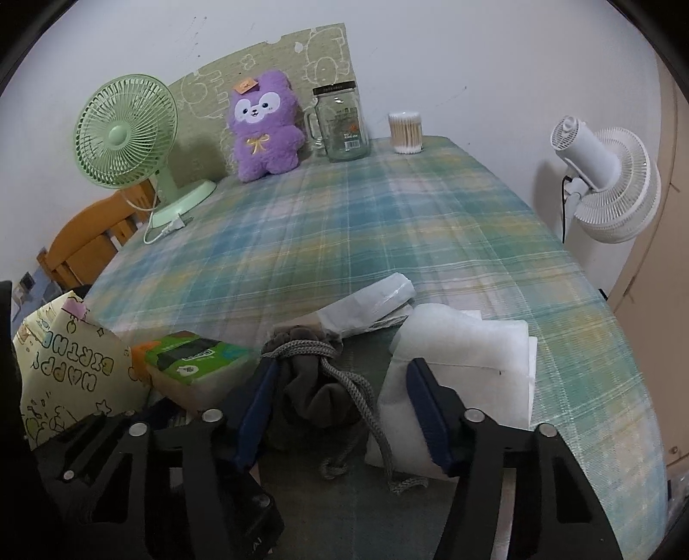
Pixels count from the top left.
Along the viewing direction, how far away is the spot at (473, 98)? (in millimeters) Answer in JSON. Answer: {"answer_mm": 393}
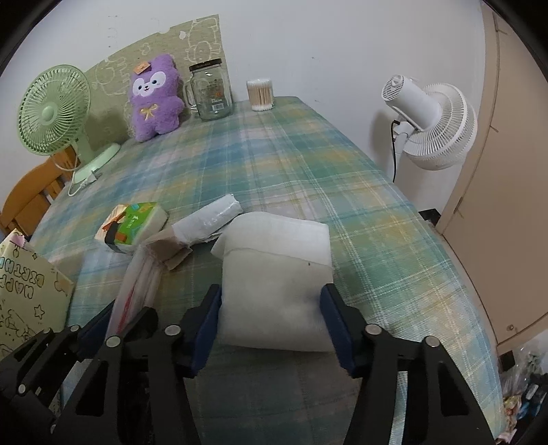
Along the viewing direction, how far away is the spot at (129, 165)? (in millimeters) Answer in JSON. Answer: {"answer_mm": 327}
